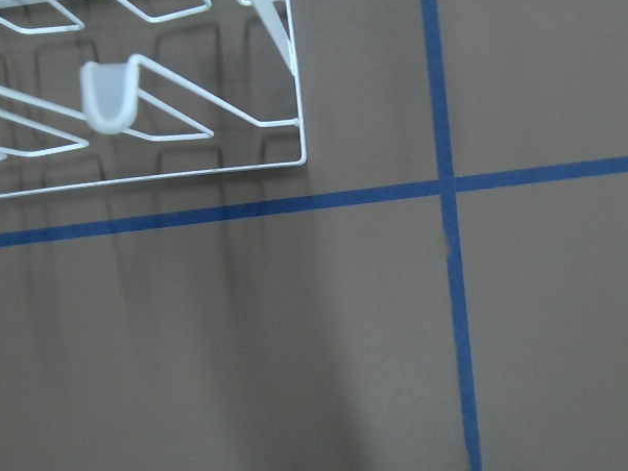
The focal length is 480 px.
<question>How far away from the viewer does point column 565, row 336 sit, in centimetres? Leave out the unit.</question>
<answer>31.8</answer>
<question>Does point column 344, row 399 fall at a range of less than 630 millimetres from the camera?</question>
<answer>Yep.</answer>
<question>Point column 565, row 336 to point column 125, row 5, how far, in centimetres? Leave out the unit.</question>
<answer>36.3</answer>
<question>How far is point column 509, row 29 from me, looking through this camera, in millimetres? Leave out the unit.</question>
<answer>304</answer>
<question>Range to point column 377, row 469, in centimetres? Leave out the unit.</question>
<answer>33.8</answer>
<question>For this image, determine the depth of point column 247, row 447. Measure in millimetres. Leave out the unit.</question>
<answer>345</answer>
